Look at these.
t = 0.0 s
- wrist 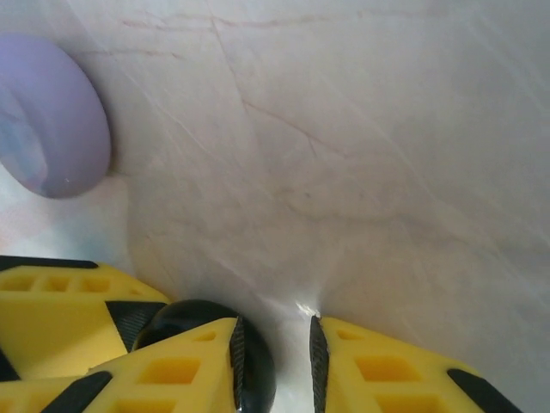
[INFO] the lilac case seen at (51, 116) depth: 8.9 centimetres
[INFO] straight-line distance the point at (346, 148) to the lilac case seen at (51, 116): 7.7 centimetres
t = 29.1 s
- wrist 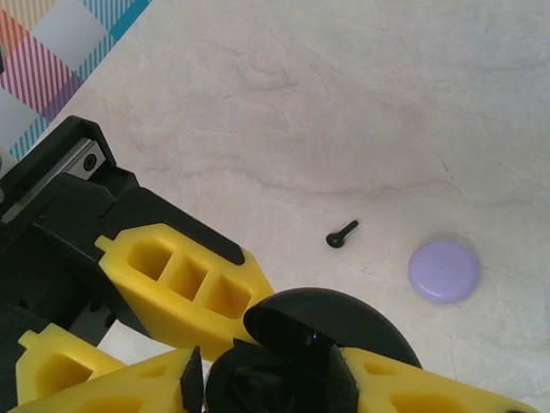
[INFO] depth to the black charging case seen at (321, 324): 9.1 centimetres
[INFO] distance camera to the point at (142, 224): 11.1 centimetres
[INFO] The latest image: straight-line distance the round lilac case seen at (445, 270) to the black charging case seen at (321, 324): 25.5 centimetres
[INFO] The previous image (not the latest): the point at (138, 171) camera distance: 10.8 centimetres
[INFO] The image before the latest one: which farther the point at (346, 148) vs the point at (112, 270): the point at (112, 270)
